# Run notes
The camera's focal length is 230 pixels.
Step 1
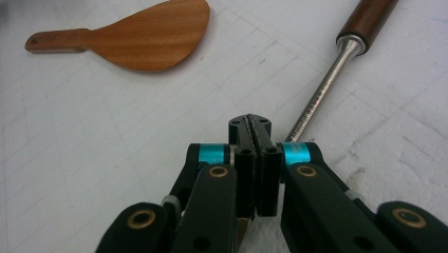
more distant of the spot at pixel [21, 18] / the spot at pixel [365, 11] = The spot at pixel [21, 18].
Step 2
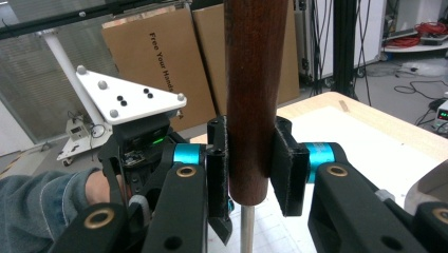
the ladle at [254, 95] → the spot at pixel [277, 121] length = 2.1cm.
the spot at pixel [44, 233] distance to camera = 30.3cm.
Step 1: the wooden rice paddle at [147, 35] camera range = 18.2cm.
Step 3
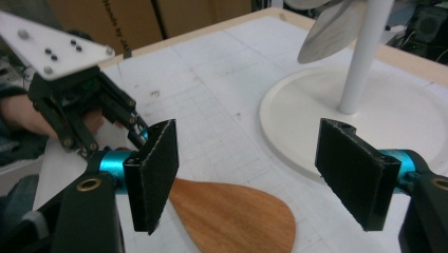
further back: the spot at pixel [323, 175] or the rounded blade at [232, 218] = The rounded blade at [232, 218].
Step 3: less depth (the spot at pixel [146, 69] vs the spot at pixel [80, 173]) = The spot at pixel [80, 173].
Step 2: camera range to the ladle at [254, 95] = 8.0cm.
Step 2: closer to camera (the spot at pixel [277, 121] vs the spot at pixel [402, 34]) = The spot at pixel [277, 121].
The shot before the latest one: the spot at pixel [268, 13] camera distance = 6.8cm.
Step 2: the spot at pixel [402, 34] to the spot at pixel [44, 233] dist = 315.7cm.
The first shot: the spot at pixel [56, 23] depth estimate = 26.5cm.
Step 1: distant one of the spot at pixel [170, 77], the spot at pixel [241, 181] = The spot at pixel [170, 77].
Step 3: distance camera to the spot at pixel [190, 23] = 183.4cm.
